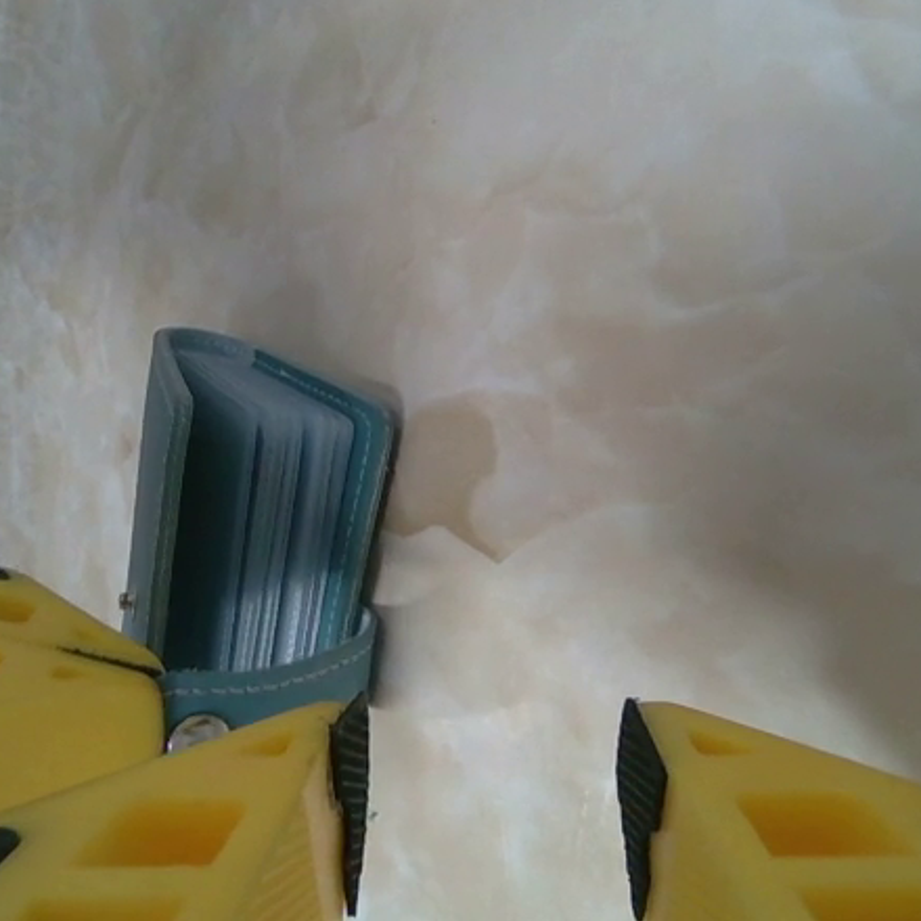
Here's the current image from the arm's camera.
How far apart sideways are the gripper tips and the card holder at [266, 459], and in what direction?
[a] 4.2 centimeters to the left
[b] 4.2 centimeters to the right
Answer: a
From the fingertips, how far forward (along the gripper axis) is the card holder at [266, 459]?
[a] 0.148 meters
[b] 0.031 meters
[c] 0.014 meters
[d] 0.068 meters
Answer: d
